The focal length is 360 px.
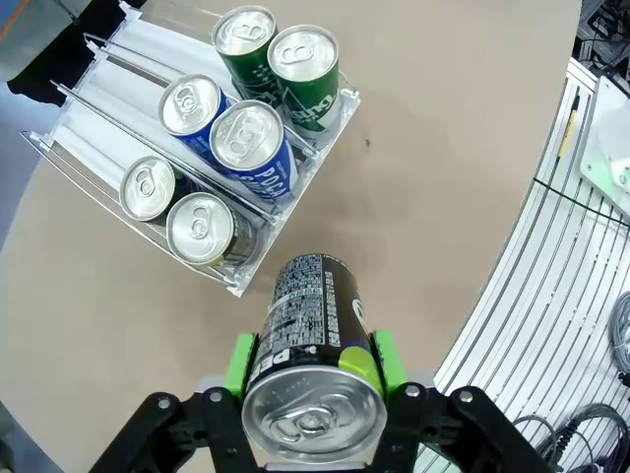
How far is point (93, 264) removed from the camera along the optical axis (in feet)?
1.246

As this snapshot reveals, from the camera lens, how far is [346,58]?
38.2 cm

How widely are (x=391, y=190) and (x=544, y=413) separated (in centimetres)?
46.6

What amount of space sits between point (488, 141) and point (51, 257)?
57.3 centimetres

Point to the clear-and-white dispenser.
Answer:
[109,78]

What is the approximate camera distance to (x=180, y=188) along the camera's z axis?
259mm

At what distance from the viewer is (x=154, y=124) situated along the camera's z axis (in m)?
0.384

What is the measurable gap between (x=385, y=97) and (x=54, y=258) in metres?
0.469

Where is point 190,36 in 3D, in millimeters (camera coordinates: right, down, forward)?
(-166, -268, 396)

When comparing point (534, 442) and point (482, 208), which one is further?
point (534, 442)

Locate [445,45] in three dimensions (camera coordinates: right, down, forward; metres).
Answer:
(0.161, -0.241, 0.377)

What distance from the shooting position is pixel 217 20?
39.7cm

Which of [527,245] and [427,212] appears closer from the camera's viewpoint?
[427,212]

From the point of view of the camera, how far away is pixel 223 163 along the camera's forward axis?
0.231m

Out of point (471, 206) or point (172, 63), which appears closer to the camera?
point (471, 206)

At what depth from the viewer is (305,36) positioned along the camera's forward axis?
23.8 cm

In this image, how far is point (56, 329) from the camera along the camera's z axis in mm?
377

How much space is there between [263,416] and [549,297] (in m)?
0.537

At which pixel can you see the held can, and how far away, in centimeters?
(310, 315), 13.1 centimeters
